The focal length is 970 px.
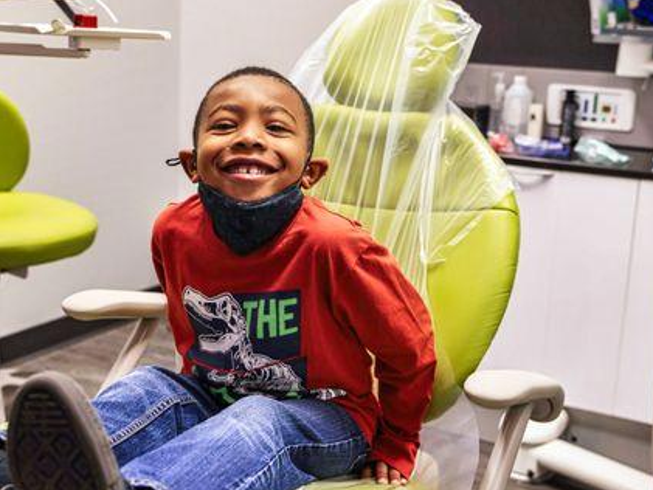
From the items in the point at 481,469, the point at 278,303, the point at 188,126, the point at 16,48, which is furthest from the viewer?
the point at 188,126

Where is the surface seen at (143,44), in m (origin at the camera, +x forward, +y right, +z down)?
(3.52, -0.66, -0.72)

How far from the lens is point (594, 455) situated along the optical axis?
252 cm

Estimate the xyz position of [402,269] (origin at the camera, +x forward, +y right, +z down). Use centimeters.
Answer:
(159, 12, 4)

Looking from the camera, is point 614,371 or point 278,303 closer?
point 278,303

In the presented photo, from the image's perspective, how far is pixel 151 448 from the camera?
1304mm

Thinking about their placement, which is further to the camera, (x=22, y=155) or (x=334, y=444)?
(x=22, y=155)

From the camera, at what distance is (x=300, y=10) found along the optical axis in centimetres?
341

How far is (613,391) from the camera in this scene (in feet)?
8.65

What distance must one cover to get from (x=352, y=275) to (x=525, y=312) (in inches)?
57.7

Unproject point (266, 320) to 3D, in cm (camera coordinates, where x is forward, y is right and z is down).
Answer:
(138, -9, 11)

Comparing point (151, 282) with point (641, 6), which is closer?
point (641, 6)

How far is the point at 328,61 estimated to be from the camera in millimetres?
1679

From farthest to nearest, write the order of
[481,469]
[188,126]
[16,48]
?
[188,126]
[481,469]
[16,48]

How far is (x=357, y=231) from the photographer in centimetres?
139

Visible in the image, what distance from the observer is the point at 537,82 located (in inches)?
119

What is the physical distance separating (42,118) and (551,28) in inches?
63.9

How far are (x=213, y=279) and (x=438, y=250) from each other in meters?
0.37

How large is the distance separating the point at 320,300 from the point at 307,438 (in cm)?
20

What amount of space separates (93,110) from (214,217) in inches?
81.5

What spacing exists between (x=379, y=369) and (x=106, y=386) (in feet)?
1.32

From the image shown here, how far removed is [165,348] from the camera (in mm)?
3316

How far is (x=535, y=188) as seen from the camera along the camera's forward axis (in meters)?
2.65
